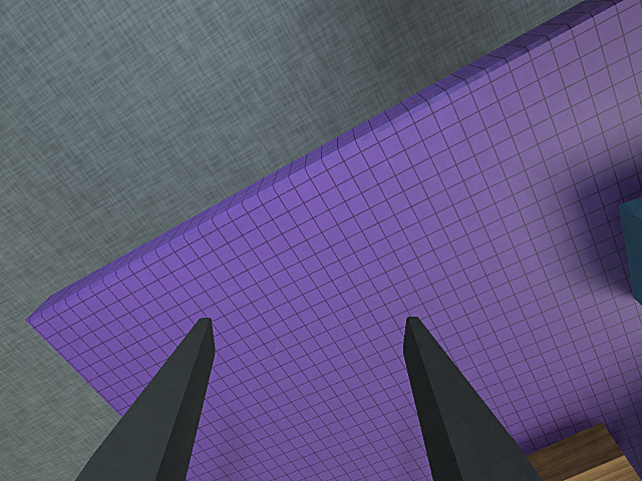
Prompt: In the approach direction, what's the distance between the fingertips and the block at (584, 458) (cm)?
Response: 3.7

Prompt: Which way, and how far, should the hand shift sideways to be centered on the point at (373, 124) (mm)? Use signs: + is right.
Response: 31

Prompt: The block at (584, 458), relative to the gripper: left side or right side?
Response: right

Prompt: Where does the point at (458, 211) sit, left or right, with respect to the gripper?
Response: right

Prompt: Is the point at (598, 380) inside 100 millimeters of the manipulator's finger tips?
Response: No

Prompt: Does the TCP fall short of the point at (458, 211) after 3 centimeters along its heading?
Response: Yes

